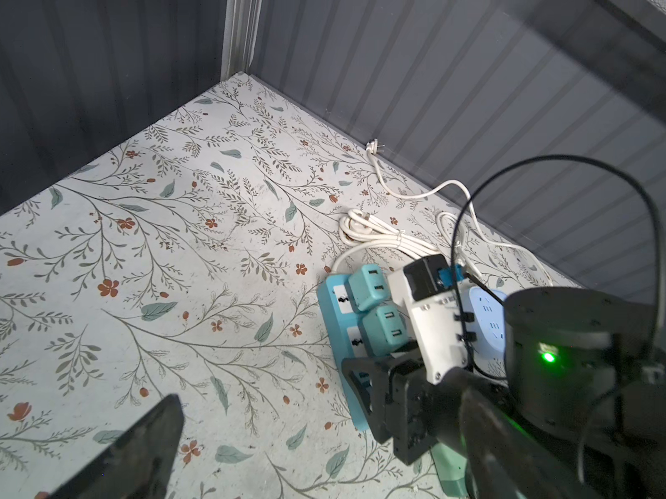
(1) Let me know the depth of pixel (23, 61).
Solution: About 257 millimeters
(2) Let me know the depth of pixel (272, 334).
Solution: About 313 millimeters
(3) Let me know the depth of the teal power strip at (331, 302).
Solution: About 328 millimeters
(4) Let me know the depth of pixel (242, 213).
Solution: About 382 millimeters
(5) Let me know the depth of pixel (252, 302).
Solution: About 323 millimeters
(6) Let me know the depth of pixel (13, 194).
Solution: About 303 millimeters
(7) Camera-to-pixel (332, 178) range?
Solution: About 500 millimeters
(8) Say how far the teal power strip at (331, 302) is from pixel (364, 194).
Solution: About 246 millimeters
